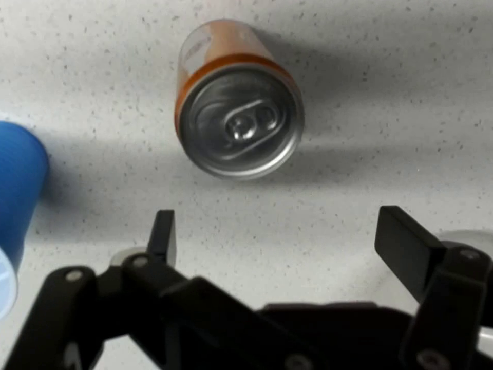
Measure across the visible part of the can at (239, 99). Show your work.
Physical span: about 5.3 cm
Edge pixels: (175, 99), (301, 99)
Span in pixels = 301 - 175 = 126 px
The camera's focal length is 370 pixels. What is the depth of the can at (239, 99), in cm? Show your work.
Distance = focal length * physical span / span in pixels = 370 * 5.3 / 126 = 15.6 cm
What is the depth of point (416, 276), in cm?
13.2
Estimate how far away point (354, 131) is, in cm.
27.8
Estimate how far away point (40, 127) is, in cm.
26.4
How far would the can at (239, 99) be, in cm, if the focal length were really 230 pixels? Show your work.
Distance = focal length * physical span / span in pixels = 230 * 5.3 / 126 = 9.7 cm
